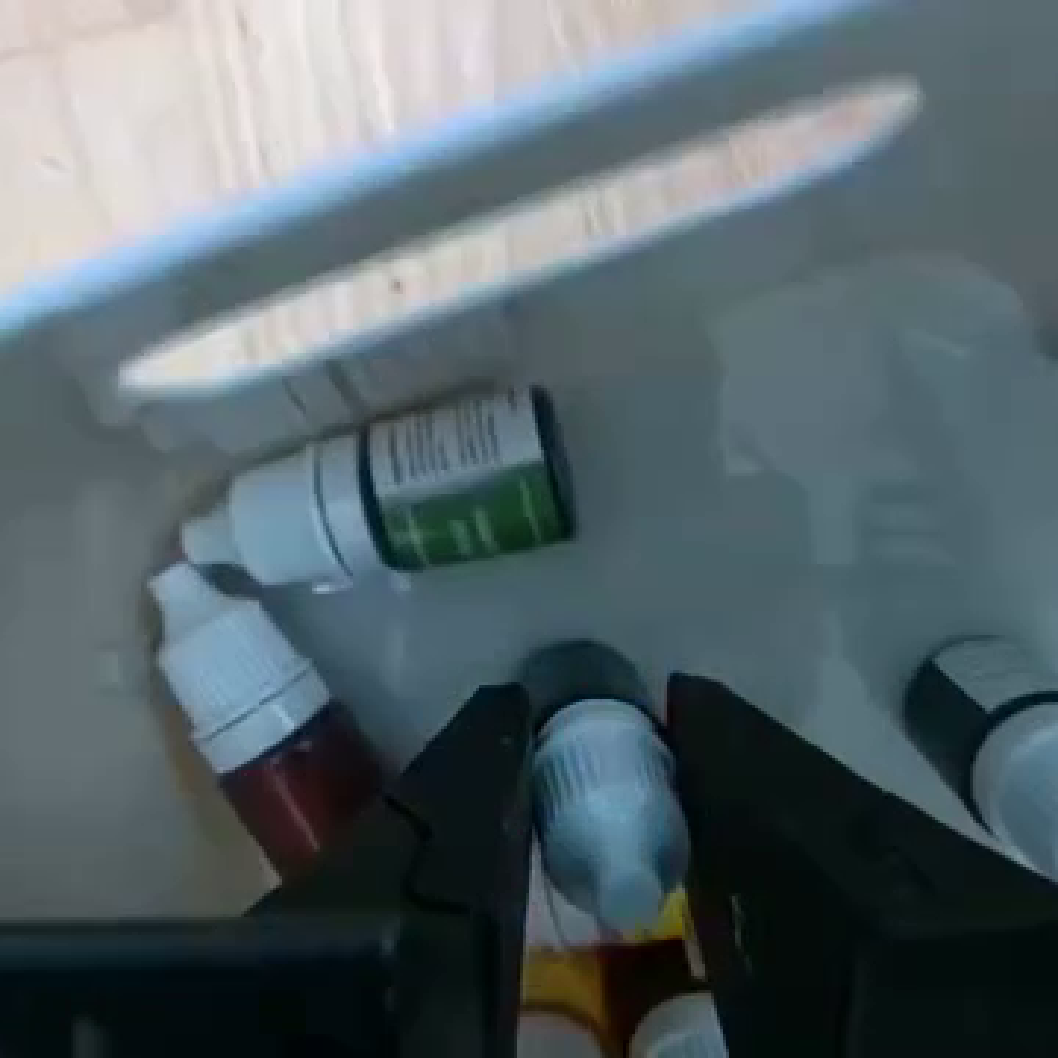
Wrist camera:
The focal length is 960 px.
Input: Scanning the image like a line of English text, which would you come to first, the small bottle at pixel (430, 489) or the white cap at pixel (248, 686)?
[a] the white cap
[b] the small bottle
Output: a
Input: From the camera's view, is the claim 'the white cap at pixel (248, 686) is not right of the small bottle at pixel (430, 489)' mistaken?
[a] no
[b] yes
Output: a
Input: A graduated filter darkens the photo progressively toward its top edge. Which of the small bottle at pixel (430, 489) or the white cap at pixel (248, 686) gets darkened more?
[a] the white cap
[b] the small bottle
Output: b
